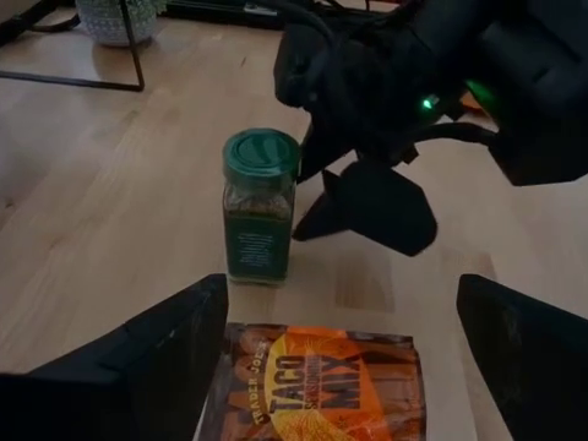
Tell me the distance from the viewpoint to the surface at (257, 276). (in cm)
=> about 27.8 centimeters
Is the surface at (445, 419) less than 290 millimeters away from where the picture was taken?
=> yes
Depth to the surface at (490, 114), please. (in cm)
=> about 18.5 centimeters
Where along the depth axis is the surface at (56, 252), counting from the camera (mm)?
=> about 298 millimeters
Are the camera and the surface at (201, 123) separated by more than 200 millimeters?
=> yes
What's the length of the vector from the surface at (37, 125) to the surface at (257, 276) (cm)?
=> about 29.5 centimeters
